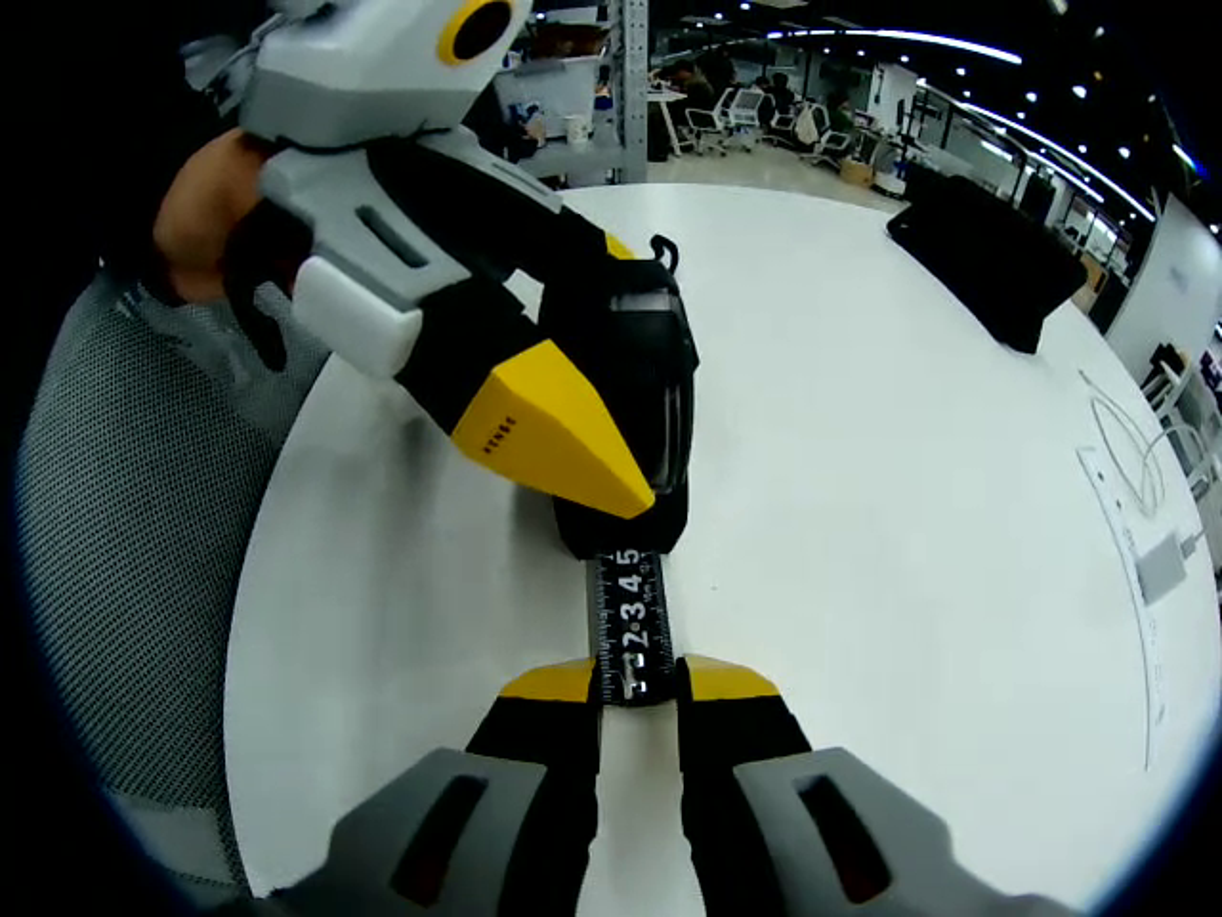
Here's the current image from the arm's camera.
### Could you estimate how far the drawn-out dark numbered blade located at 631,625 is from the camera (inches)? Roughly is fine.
Somewhere near 5 in.

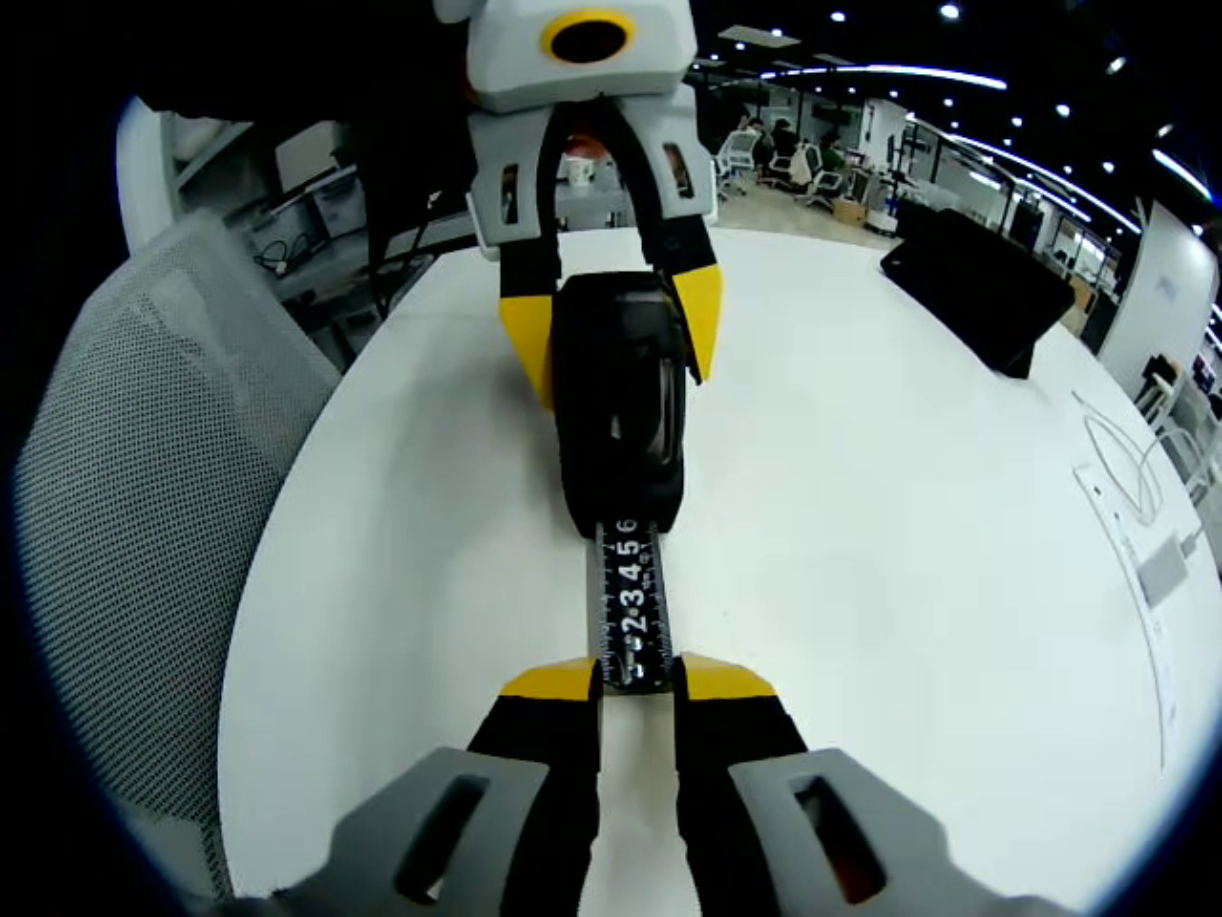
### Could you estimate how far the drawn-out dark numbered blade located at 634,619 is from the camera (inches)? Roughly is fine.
Somewhere near 5 in.

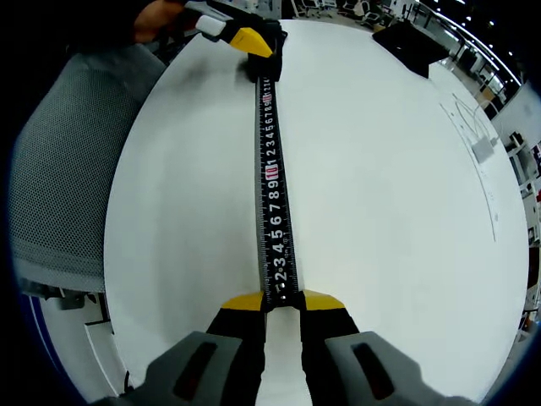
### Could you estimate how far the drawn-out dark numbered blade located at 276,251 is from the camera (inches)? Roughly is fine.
Somewhere near 5 in.

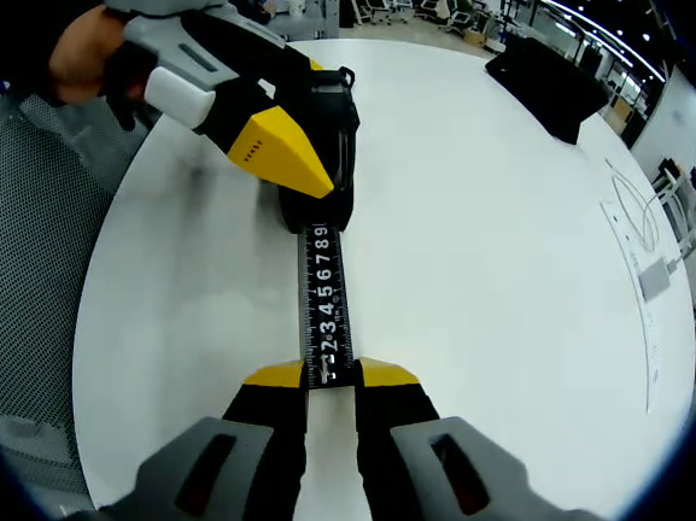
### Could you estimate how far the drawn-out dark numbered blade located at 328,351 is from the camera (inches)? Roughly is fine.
Somewhere near 4 in.

